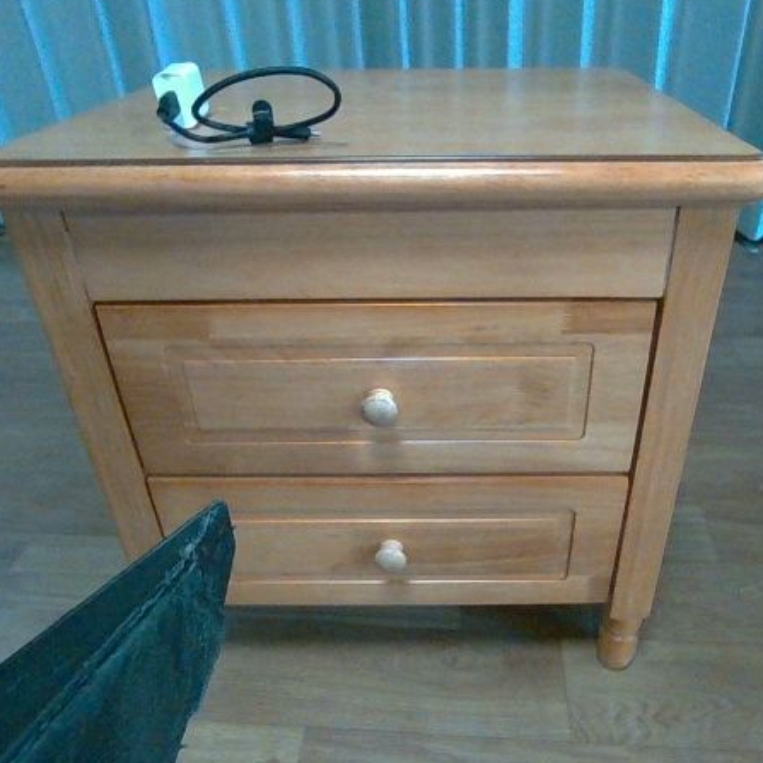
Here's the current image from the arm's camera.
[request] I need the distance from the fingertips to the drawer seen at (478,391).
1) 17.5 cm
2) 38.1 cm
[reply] 2)
